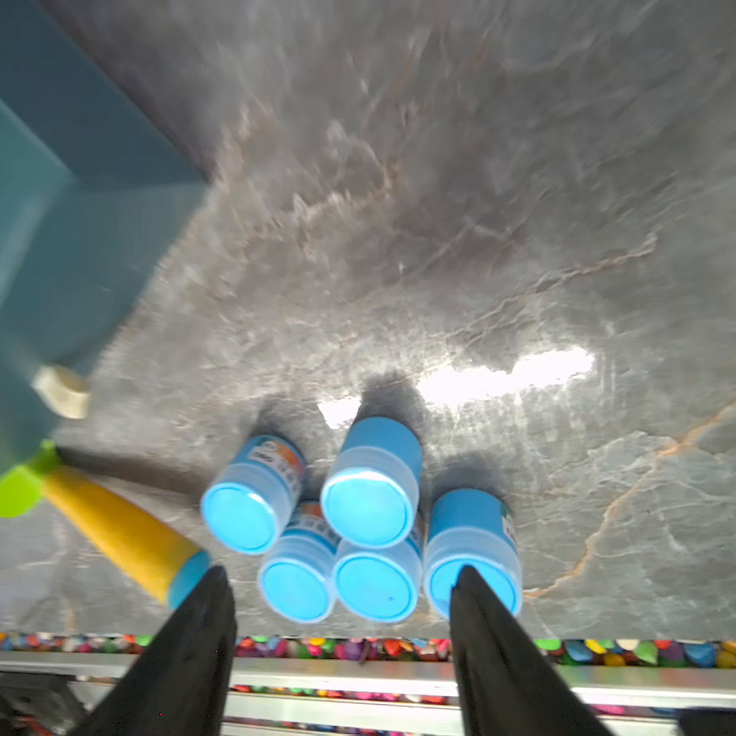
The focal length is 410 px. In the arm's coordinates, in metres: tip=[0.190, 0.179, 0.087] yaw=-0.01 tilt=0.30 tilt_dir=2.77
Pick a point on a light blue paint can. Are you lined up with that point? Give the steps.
Light blue paint can: at (471, 525)
Going straight down, the gripper lands at: (378, 468)
Offset right in the image ≈ 0.033 m
Offset up in the image ≈ -0.023 m
Image right, in the arm's axes = (cos(yaw), sin(yaw)) = (cos(-0.01), sin(-0.01)) = (1.000, -0.010)
Image up, in the arm's axes = (-sin(yaw), cos(yaw)) = (0.010, 1.000)
Move = offset right × image right + offset up × image up = 0.033 × (1.000, -0.010) + (-0.023) × (0.010, 1.000) = (0.033, -0.023) m
Target = tip + move = (0.190, 0.179) + (0.033, -0.023) = (0.223, 0.156) m
Length of the move = √(0.033² + (-0.023)²) = 0.040 m
Lined up (within 0.02 m)? 0.040 ≥ 0.02, so no
